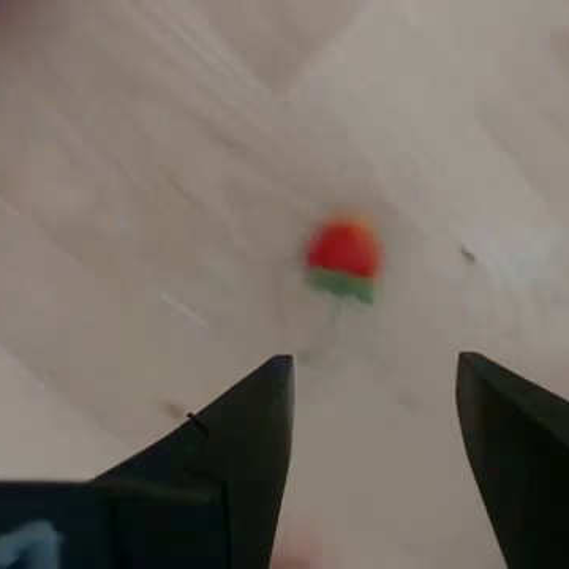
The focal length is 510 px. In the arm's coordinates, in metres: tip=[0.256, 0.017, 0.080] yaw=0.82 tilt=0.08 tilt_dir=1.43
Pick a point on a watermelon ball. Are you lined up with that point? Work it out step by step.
Watermelon ball: pixel (345, 252)
Spot straight below the gripper: (337, 266)
Gap right in the image ≈ 0.003 m
Gap up in the image ≈ 0.006 m
Image right, in the arm's axes = (cos(yaw), sin(yaw)) = (cos(0.82), sin(0.82)) = (0.682, 0.731)
Image up, in the arm's axes = (-sin(yaw), cos(yaw)) = (-0.731, 0.682)
Move = gap right × image right + gap up × image up = 0.003 × (0.682, 0.731) + 0.006 × (-0.731, 0.682) = (-0.002, 0.006) m
Target = tip + move = (0.256, 0.017) + (-0.002, 0.006) = (0.254, 0.023) m
Distance to move = √((-0.002)² + 0.006²) = 0.006 m
Lined up (within 0.02 m)? 0.006 < 0.02, so yes
